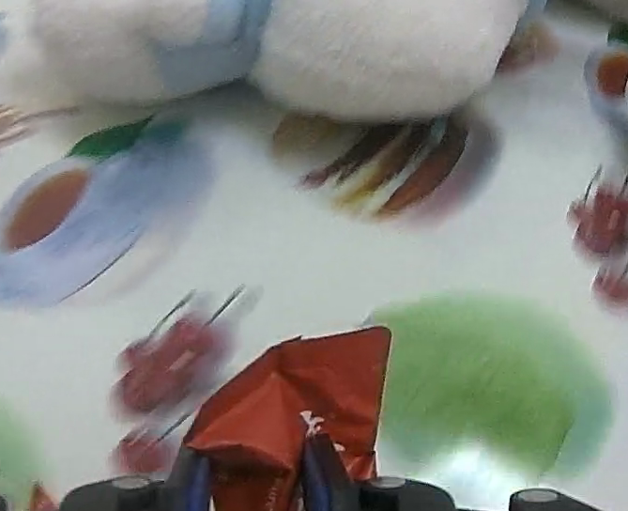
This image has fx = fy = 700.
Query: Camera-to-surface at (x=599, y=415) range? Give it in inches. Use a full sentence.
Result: The estimated depth of the surface at (x=599, y=415) from the camera is 10.2 inches.
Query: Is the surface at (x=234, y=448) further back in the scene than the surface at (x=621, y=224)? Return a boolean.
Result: false
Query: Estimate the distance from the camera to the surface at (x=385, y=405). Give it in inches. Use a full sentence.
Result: The distance from the camera to the surface at (x=385, y=405) is 10.2 inches.
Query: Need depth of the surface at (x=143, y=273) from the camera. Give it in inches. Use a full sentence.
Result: The distance from the camera to the surface at (x=143, y=273) comes out to 11.4 inches.
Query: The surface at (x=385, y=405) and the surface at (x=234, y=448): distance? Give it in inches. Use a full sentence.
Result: The straight-line distance between the surface at (x=385, y=405) and the surface at (x=234, y=448) is 5.3 inches.
